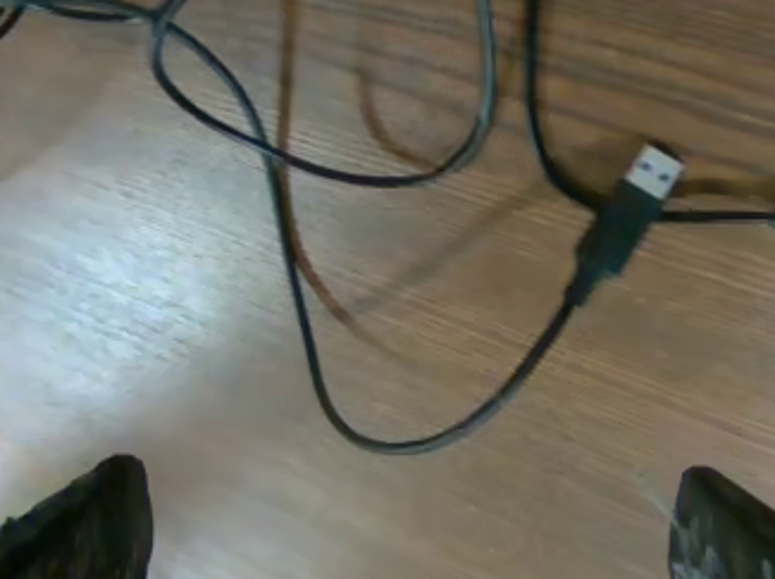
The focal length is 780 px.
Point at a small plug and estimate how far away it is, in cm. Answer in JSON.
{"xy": [628, 215], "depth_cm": 22.0}
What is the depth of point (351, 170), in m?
0.268
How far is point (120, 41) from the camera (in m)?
0.299
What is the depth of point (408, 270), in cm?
26.9
